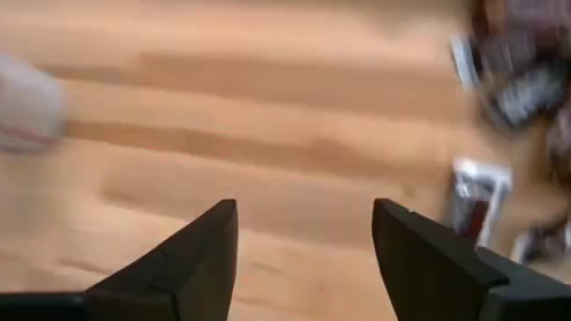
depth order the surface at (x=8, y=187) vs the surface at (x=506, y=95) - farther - the surface at (x=8, y=187)
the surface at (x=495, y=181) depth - 22.9 centimetres
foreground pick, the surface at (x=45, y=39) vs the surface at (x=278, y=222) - the surface at (x=278, y=222)
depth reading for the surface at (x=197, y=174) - 25.7 centimetres
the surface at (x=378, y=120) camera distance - 24.7 centimetres
